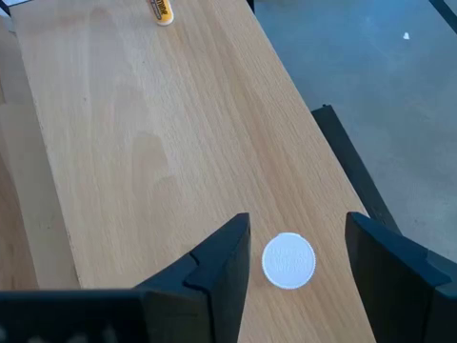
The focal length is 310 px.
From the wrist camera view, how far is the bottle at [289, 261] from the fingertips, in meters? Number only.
0.046

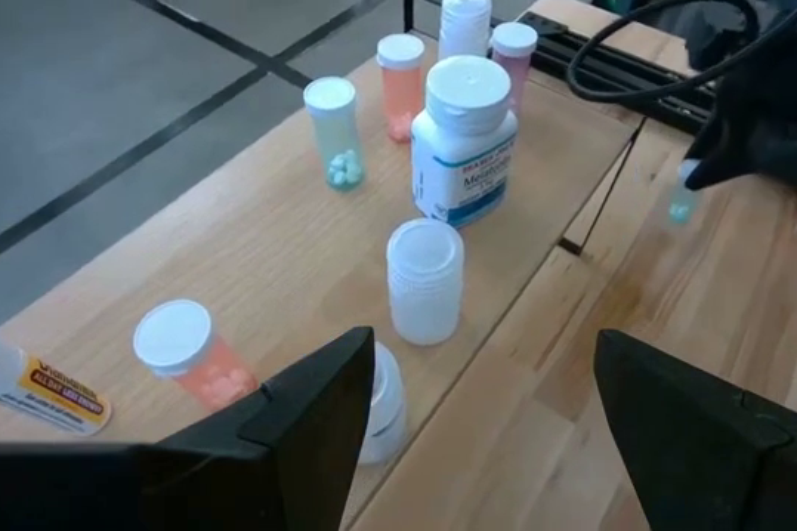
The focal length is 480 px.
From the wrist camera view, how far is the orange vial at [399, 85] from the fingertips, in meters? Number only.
0.218

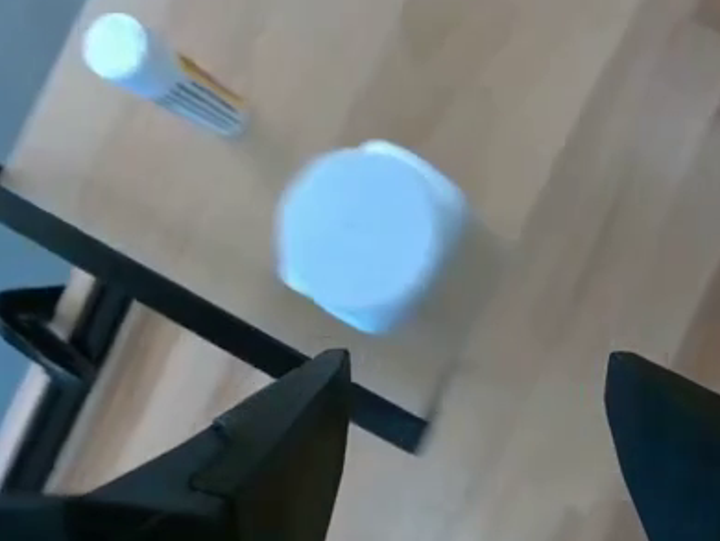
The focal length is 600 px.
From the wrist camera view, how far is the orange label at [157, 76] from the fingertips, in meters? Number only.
0.133

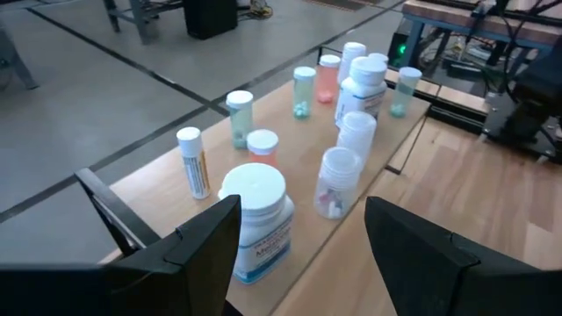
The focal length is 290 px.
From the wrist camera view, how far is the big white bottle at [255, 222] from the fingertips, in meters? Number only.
0.067

